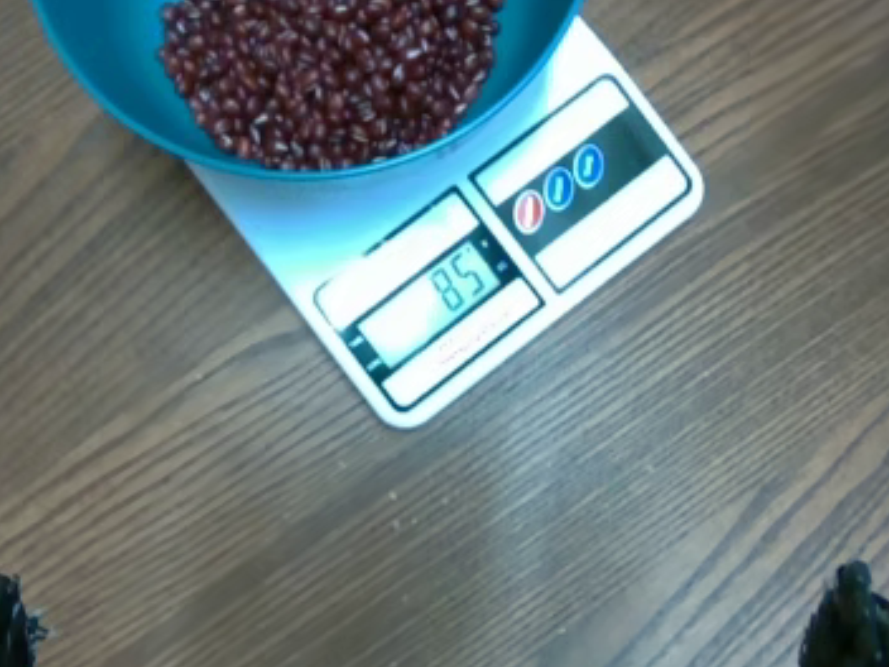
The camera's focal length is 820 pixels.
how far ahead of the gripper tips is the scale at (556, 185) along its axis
22.9 cm

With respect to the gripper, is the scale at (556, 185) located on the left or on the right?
Right

